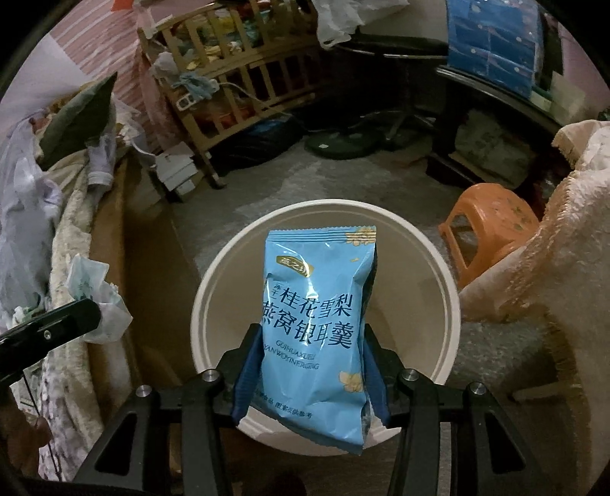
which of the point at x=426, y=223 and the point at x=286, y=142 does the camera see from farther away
the point at x=286, y=142
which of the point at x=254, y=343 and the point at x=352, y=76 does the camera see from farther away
the point at x=352, y=76
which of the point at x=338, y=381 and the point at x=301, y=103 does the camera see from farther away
the point at x=301, y=103
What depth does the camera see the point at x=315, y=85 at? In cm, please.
85.5 centimetres
